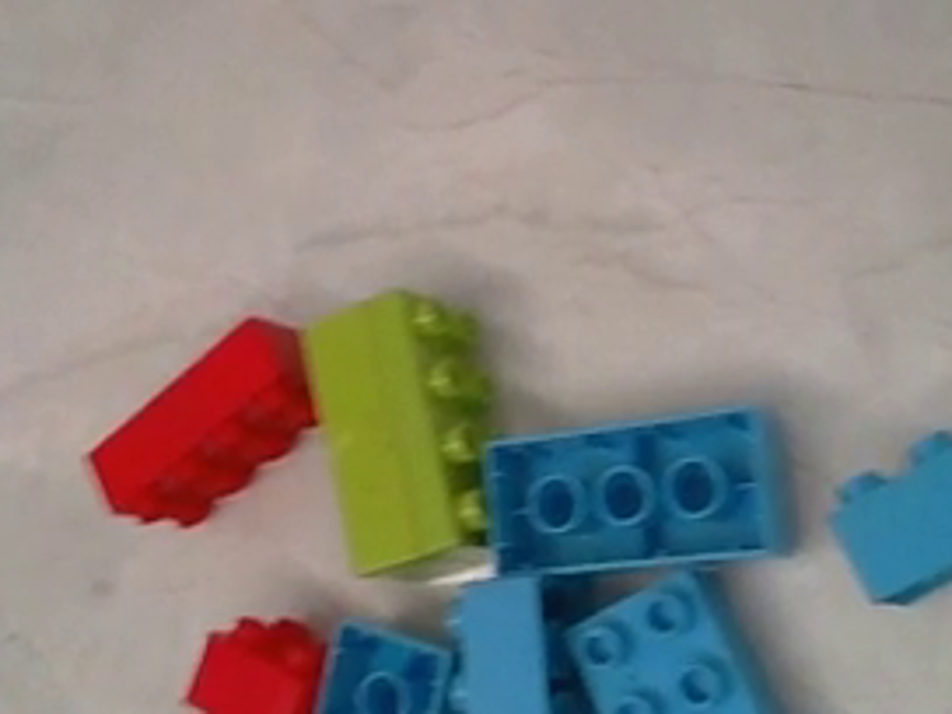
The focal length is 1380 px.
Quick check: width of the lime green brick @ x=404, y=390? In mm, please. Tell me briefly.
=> Probably around 40mm.
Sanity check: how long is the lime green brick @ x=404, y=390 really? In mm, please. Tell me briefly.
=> That's around 64mm.
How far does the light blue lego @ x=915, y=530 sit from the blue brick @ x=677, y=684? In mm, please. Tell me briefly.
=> ~60mm
